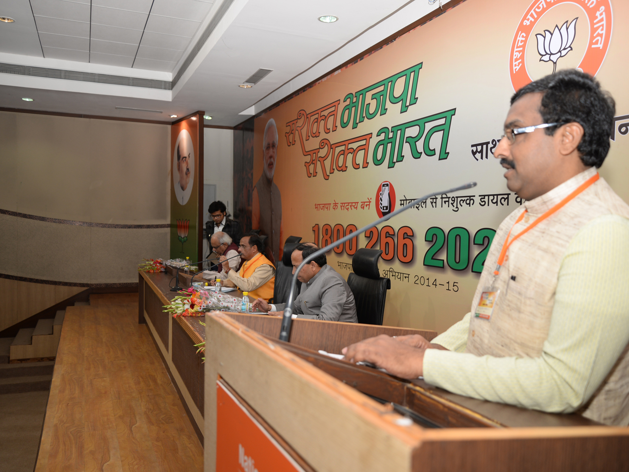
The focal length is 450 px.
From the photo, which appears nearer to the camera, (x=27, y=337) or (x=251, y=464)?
(x=251, y=464)

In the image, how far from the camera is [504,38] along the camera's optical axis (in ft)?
7.67

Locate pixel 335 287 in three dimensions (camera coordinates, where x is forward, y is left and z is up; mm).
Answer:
(2809, -130, -317)

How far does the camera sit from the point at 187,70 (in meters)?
4.88

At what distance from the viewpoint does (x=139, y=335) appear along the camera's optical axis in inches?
194

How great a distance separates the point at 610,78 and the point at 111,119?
693cm

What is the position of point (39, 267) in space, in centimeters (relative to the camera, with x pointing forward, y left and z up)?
(684, 416, -48)

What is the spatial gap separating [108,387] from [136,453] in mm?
1140

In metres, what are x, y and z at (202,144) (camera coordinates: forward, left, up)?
(6.26, 1.56, 1.27)

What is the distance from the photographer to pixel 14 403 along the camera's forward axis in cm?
476

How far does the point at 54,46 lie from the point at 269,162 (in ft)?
8.62

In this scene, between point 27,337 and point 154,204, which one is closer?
point 27,337

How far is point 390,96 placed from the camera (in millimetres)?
3256

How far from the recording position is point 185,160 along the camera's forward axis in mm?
6719

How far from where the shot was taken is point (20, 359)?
5.57 m

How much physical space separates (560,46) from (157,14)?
11.2 feet

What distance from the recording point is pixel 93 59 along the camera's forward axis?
5.29m

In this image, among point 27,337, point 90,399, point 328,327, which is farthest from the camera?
point 27,337

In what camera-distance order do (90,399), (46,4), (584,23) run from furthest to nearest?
1. (46,4)
2. (90,399)
3. (584,23)

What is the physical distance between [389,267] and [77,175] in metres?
5.74

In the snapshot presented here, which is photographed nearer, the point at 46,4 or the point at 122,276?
the point at 46,4

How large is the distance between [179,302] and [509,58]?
2534 millimetres

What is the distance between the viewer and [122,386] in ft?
11.5
